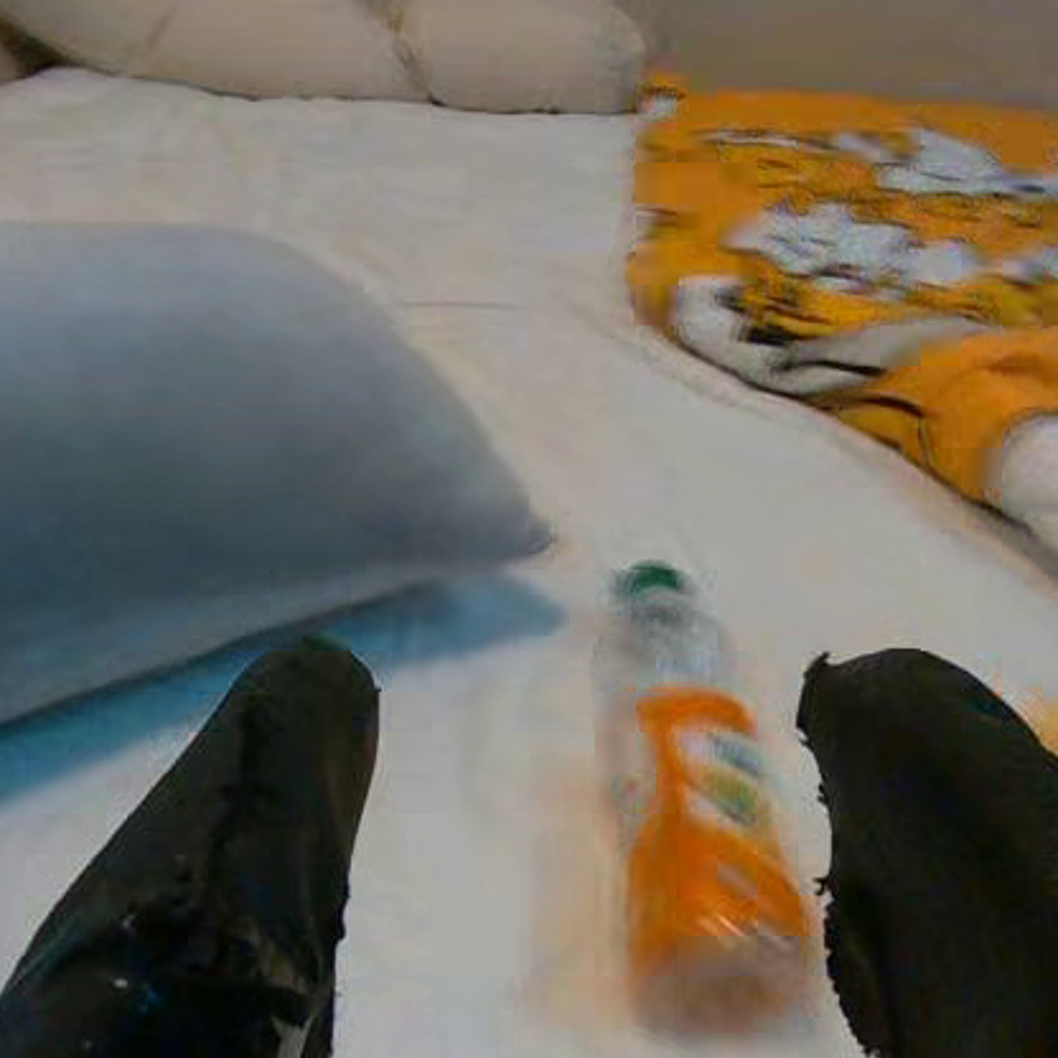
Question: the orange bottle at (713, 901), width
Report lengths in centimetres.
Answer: 5.0 centimeters.

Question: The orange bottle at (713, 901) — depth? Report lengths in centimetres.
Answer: 28.8 centimeters.

